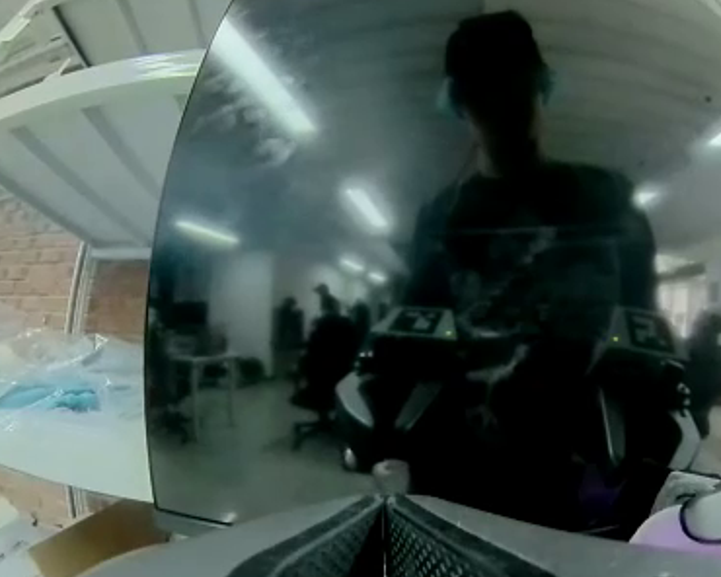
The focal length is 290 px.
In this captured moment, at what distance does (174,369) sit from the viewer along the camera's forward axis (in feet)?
0.520

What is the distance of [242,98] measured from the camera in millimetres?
189

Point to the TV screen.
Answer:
(499, 229)

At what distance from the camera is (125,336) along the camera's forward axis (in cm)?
82.7

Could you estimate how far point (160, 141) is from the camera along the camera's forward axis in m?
0.446

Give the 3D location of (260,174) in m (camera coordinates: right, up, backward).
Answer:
(-0.063, 0.074, -0.184)

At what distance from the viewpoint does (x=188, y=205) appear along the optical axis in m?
0.175

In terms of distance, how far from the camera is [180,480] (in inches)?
5.71

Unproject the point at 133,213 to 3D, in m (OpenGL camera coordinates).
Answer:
(-0.573, 0.211, -0.663)

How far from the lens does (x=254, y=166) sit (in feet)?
0.603

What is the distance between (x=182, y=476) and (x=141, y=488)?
0.075 m

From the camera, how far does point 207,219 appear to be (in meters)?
0.175
